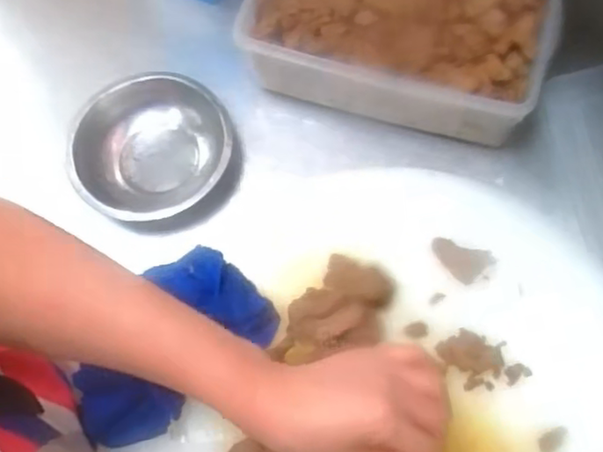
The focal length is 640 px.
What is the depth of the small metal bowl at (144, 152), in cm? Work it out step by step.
Edges: (67, 152), (241, 152)
Real size ≈ 15.6 cm
Apparent size = 241 − 67 = 174 px
Depth = focal length × real size / apparent size = 640 × 15.6 / 174 = 57.4 cm
